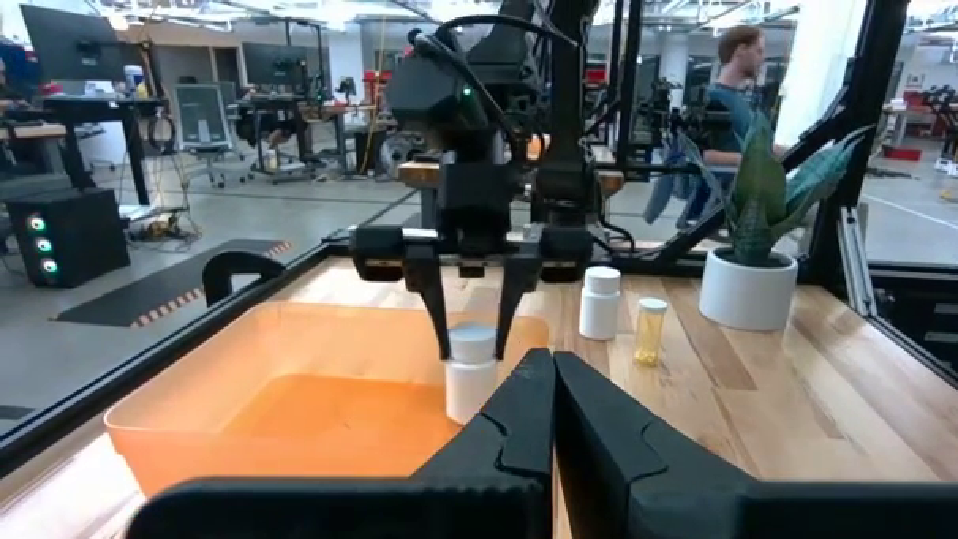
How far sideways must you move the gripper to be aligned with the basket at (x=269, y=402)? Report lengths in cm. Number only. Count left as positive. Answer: +21.2
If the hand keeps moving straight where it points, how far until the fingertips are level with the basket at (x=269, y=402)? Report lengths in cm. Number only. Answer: 27.1
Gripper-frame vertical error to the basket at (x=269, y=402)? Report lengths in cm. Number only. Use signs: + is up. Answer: -17.9
